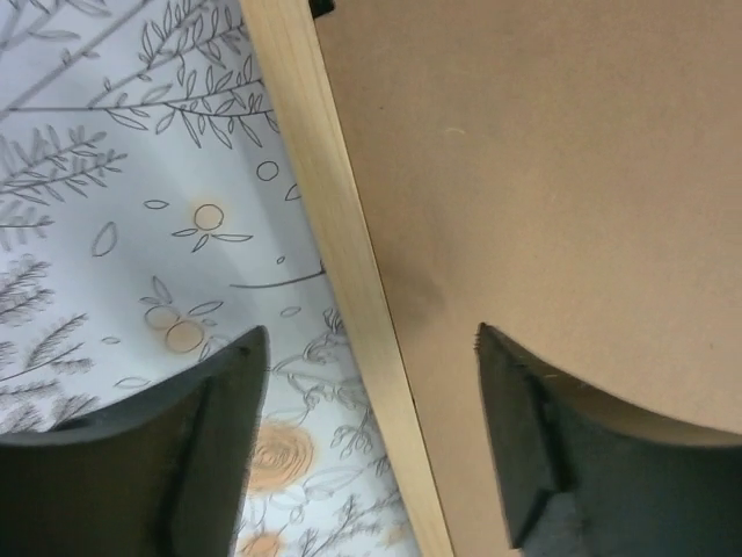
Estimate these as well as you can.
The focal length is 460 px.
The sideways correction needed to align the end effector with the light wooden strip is 0.022 meters to the left.
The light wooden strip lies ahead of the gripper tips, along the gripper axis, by 0.037 meters.
